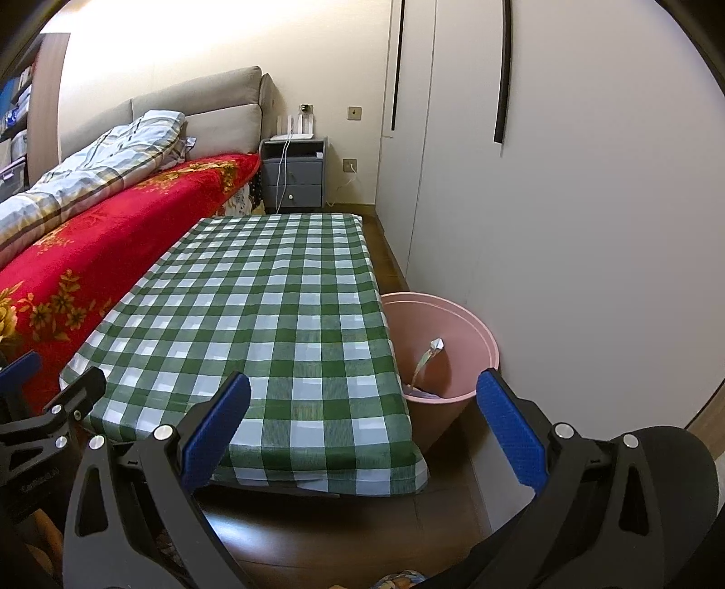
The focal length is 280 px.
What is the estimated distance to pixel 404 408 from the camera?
0.906 ft

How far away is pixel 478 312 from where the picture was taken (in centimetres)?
49.2

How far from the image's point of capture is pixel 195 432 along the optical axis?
0.211 ft

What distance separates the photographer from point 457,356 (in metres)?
0.502

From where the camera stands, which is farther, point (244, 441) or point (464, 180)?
point (464, 180)

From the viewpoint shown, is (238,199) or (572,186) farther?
(238,199)

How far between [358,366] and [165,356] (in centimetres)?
25.8

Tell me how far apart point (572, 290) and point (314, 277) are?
401mm

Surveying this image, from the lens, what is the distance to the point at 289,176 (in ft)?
4.222

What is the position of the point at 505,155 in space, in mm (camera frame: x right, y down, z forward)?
(235, -233, 367)

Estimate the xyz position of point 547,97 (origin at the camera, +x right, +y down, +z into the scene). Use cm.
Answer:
(25.0, -27.0, 23.6)

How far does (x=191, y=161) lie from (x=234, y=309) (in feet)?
3.939

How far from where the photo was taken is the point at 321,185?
1336mm

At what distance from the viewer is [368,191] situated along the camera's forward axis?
172.6 centimetres

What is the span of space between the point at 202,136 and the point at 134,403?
1.429 m

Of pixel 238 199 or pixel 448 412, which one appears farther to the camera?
pixel 238 199

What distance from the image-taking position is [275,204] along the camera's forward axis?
135.0cm
